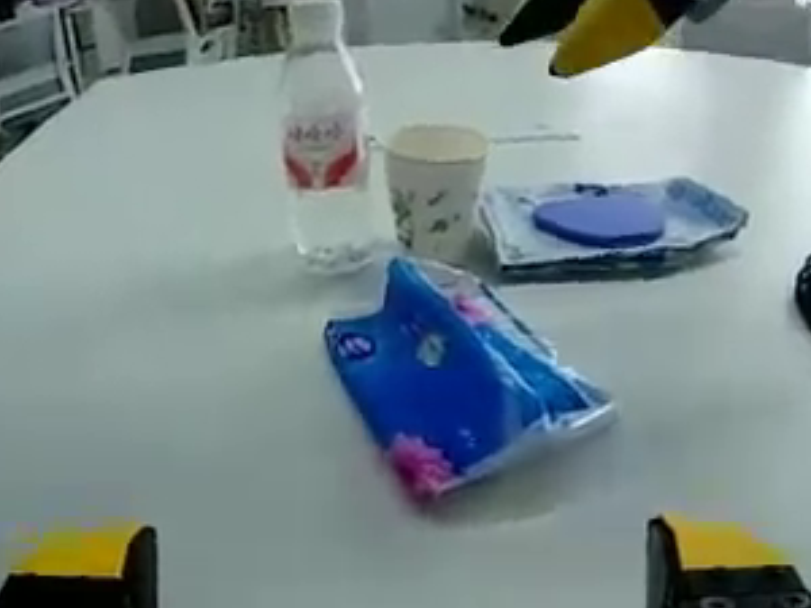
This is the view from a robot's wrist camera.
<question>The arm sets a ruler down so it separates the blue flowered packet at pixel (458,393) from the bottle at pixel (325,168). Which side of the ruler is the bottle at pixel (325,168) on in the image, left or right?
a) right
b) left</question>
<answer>b</answer>
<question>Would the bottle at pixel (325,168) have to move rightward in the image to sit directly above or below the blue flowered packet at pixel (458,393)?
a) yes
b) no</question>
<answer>a</answer>
